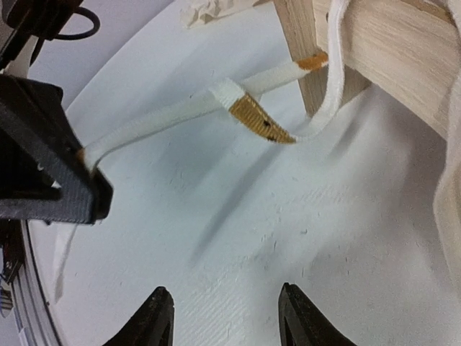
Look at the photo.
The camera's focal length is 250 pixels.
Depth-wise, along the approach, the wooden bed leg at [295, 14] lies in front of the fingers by 8 cm.
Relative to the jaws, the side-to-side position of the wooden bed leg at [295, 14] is 4 cm to the right.
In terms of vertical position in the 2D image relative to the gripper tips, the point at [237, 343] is further down.
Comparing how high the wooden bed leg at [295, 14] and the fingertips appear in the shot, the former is higher.
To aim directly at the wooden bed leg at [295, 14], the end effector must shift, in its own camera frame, up.
